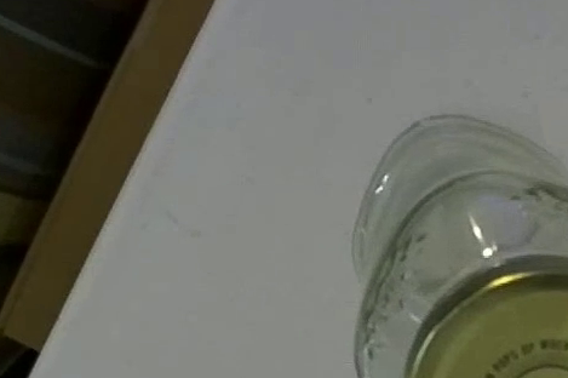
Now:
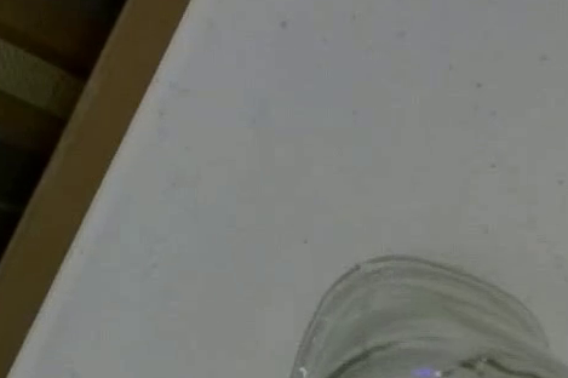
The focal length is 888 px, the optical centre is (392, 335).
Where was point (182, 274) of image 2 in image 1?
[262, 127]
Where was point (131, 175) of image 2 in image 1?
[220, 36]
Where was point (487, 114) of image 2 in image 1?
out of view
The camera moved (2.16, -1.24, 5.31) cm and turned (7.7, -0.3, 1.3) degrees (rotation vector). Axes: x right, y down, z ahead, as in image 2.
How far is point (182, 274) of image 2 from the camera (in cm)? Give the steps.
In image 1: (262, 127)
Lens distortion: small
With the camera's turn undone = (262, 127) rotated by (-7.7, 0.3, -1.3) degrees = (266, 253)
Parallax in x = 266 - 182 = 84 px
Pixels from centre = 266 - 392 = -126 px
Depth = (focal length * move right - pixels from centre * move ahead) / parallax = (888 * 2.16 - (-126) * 5.31) / 84 = (1918.08 - (-669.06)) / 84 = 2587.14 / 84 = 30.8 cm
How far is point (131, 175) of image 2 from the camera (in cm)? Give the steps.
In image 1: (220, 36)
Lens distortion: small
With the camera's turn undone = (220, 36) rotated by (-7.7, 0.3, -1.3) degrees = (226, 168)
Parallax in x = 226 - 131 = 95 px
Pixels from centre = 226 - 392 = -166 px
Depth = (focal length * move right - pixels from centre * move ahead) / parallax = (888 * 2.16 - (-166) * 5.31) / 95 = (1918.08 - (-881.46)) / 95 = 2799.54 / 95 = 29.5 cm
